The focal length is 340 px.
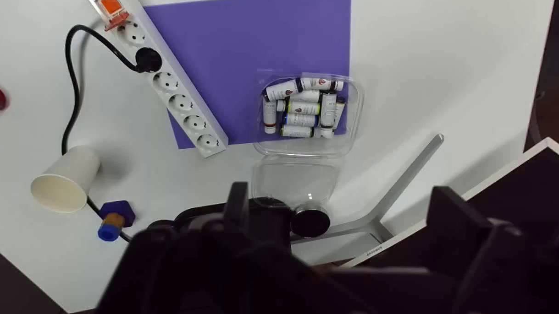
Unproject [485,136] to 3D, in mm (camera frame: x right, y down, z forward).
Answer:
(420, -42, 689)

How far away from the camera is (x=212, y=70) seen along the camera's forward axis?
575mm

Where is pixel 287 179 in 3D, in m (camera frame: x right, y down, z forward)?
(0.016, 0.047, 0.717)

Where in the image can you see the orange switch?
(111, 4)

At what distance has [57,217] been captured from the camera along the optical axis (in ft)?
2.450

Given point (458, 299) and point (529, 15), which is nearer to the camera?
point (458, 299)

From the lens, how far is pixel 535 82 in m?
0.623

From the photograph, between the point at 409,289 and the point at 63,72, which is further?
the point at 63,72

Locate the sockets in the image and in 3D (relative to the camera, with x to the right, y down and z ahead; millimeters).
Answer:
(180, 103), at (-168, -92, 571)

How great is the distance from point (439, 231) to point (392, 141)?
1.817ft

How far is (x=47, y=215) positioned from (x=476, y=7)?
0.929 meters

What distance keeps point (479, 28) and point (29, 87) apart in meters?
0.767

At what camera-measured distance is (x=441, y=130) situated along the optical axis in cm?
67.3

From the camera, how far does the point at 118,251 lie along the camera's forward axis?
822mm

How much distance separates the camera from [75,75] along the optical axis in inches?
22.37

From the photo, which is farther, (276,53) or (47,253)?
(47,253)

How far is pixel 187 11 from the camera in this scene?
0.522 m

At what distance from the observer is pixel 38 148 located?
25.31 inches

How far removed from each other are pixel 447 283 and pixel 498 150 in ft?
2.445
